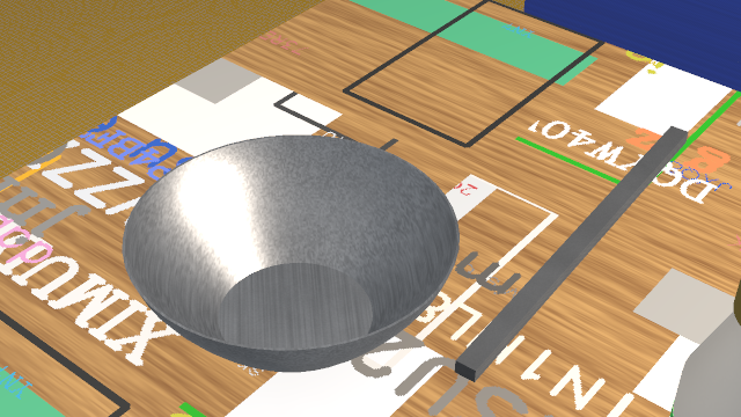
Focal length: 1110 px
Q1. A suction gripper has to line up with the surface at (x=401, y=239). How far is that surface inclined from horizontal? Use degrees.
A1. 52

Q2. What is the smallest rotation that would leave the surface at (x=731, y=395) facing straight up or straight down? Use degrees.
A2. 70

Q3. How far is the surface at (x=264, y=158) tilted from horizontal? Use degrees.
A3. 63

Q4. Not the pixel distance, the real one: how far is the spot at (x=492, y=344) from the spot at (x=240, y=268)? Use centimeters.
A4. 11.8

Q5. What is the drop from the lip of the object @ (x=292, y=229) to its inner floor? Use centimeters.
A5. 4.7

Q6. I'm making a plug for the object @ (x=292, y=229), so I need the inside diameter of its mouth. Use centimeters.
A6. 13.4

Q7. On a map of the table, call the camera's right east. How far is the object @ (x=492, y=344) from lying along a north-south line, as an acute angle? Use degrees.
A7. 35

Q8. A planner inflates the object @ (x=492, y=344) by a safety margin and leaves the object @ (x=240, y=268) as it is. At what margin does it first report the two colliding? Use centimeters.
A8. 2.8

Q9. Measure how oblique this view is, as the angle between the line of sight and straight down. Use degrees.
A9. 52

